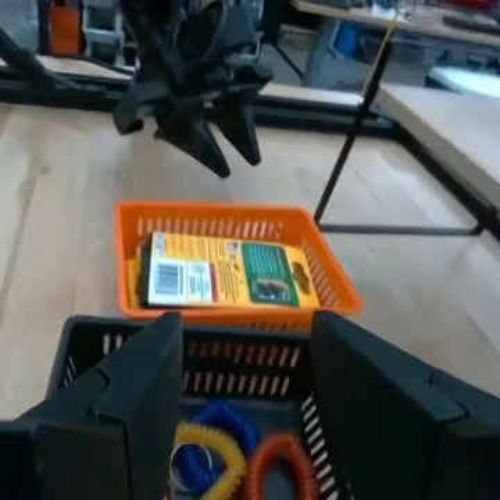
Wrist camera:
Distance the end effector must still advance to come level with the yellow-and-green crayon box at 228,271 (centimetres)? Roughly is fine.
19 cm

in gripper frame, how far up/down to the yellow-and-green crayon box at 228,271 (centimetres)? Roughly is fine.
down: 6 cm

